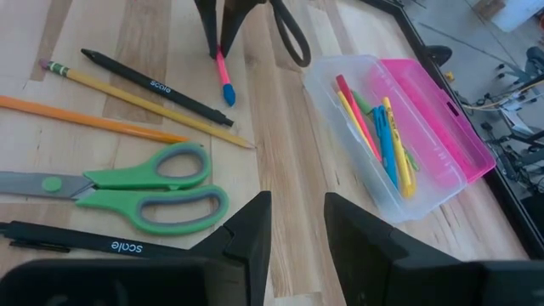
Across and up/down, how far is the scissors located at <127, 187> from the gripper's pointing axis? 0.115 metres left, then 0.036 metres down.
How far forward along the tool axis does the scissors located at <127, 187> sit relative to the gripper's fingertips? Approximately 0.081 metres.
